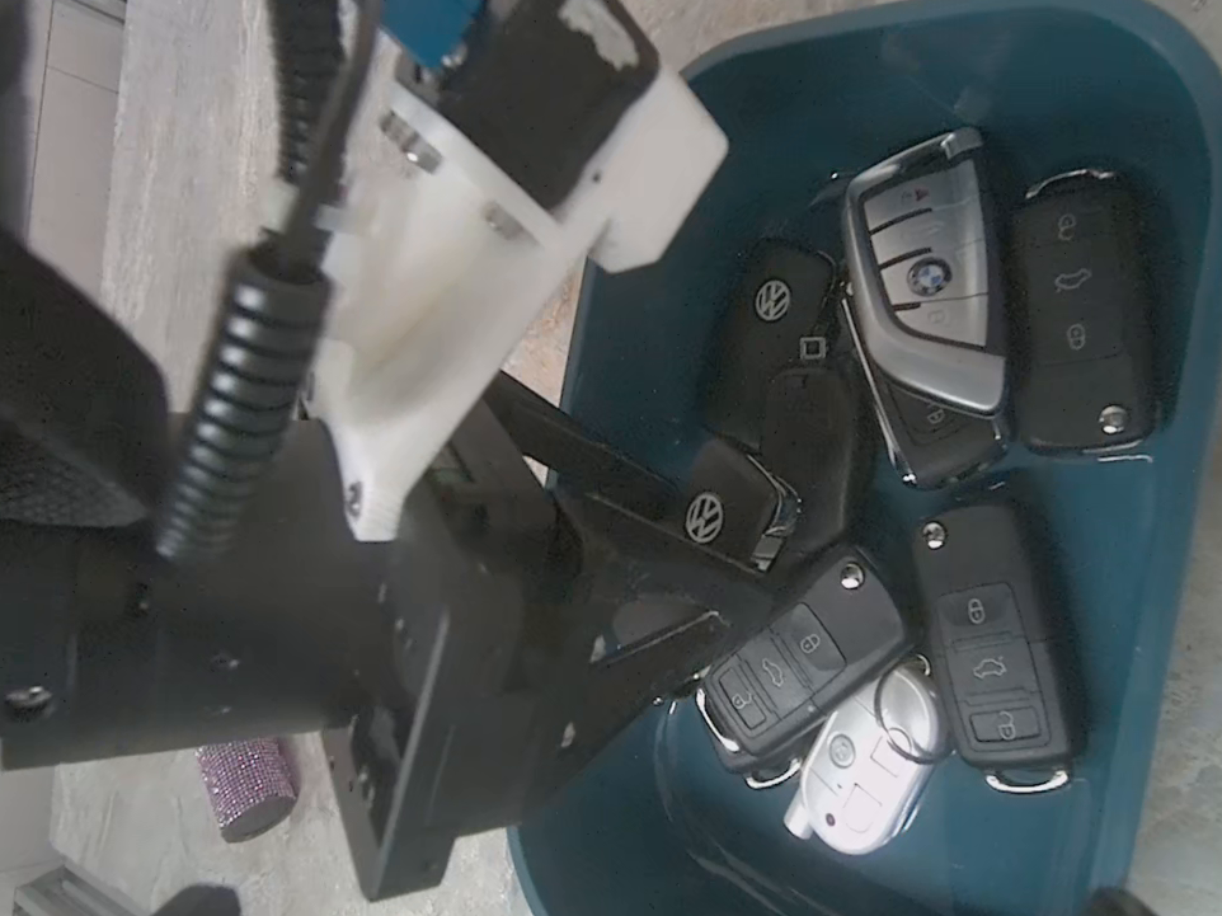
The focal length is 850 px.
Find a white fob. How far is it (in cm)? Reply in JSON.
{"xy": [866, 762], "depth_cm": 24.7}
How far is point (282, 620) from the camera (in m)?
0.154
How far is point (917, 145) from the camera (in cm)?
24.4
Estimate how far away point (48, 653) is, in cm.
13.4
